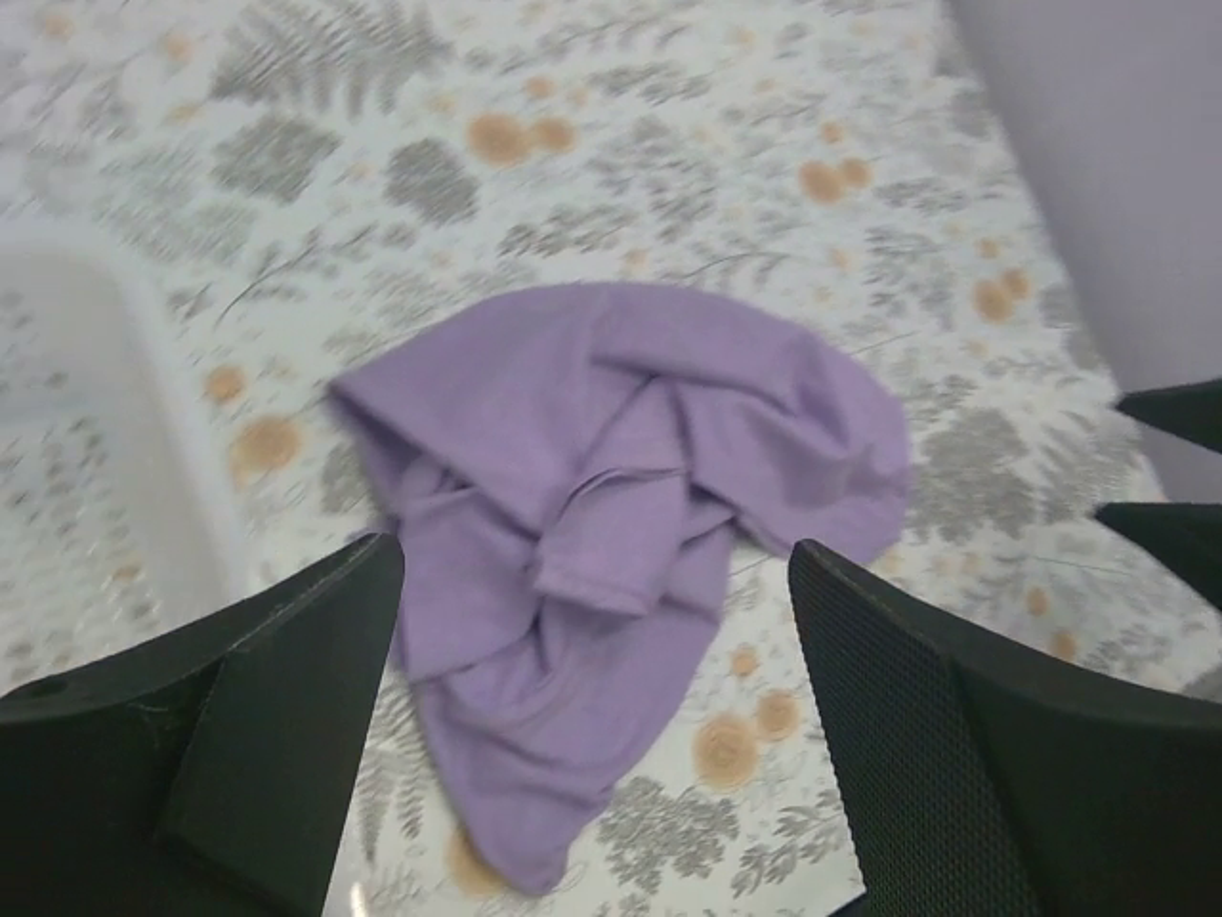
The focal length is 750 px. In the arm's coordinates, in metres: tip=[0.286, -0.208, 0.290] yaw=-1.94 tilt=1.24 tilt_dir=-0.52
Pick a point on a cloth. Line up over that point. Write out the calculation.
Cloth: pixel (566, 444)
Spot straight below the gripper: (393, 656)
Gap right in the image ≈ 0.070 m
Gap up in the image ≈ 0.105 m
Image right, in the arm's axes = (cos(yaw), sin(yaw)) = (cos(-1.94), sin(-1.94)) = (-0.361, -0.933)
Image up, in the arm's axes = (-sin(yaw), cos(yaw)) = (0.933, -0.361)
Move = gap right * image right + gap up * image up = 0.070 * (-0.361, -0.933) + 0.105 * (0.933, -0.361) = (0.073, -0.103) m
Goal = tip + move = (0.286, -0.208) + (0.073, -0.103) = (0.359, -0.311) m
Distance to move = sqrt(0.073^2 + (-0.103)^2) = 0.126 m
Lined up already (within 0.02 m)? 0.126 >= 0.02, so no
